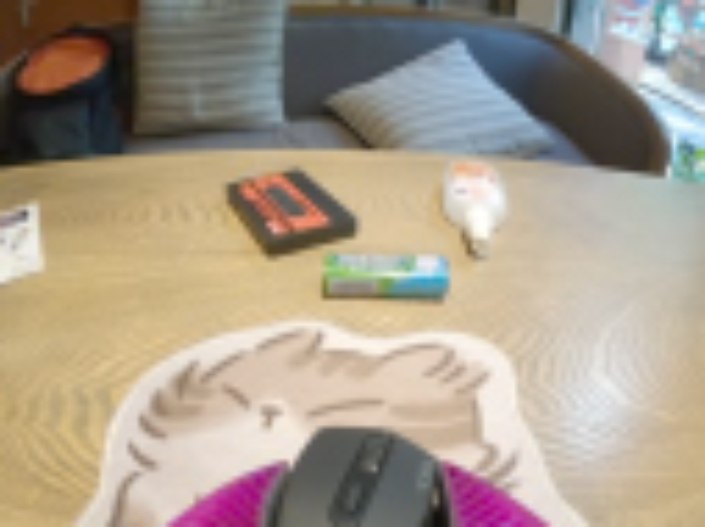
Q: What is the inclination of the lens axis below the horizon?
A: 34 deg
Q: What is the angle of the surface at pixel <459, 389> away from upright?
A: 88 deg
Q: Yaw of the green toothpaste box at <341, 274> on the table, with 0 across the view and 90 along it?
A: 0 deg
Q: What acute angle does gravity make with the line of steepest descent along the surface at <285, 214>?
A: 89 deg
